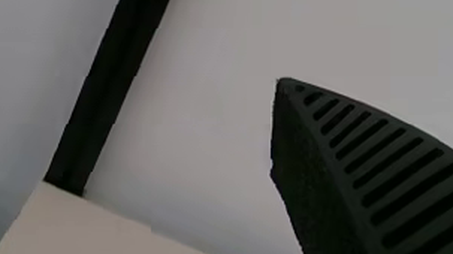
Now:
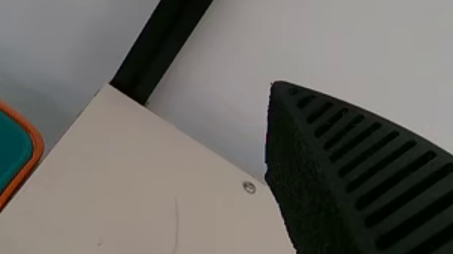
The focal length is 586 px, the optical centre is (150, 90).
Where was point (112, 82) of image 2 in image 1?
[46, 179]
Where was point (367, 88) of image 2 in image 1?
hidden
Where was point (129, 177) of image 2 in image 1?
out of view
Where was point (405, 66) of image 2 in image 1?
hidden
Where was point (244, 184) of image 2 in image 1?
out of view
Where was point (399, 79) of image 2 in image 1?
hidden
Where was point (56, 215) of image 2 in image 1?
out of view
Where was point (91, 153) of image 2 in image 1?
out of view
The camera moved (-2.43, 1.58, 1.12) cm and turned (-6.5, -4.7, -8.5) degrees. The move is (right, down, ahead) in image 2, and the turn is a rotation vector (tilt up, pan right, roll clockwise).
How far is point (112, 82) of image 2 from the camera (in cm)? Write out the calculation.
Match in image 1: (46, 179)
Lens distortion: small
Corrected for the turn = (46, 179) rotated by (6.5, 4.7, 8.5) degrees = (89, 99)
Parallax in x = 89 - 112 = -23 px
Pixels from centre = 89 - 150 = -61 px
Depth = (focal length · move right - pixels from centre · move ahead) / parallax = (586 · (-2.43) - (-61) · 1.12) / (-23) = (-1423.98 - (-68.32)) / (-23) = -1355.66 / (-23) = 58.9 cm
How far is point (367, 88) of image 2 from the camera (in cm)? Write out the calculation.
Match in image 1: hidden, so can't triangulate
Depth by eye ≈ 58.3 cm
